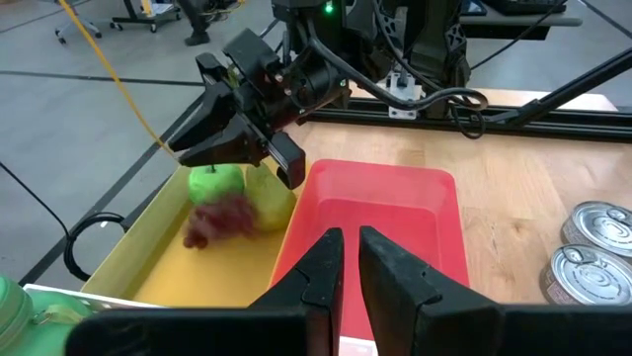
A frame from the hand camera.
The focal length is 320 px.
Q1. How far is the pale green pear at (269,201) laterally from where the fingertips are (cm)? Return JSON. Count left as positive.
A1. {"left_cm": 7.4}

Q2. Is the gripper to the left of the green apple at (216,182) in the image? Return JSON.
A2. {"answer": false}

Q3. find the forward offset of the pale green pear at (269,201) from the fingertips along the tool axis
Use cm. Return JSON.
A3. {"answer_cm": 27.4}

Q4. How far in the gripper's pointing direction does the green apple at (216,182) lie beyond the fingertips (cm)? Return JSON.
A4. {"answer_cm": 29.7}

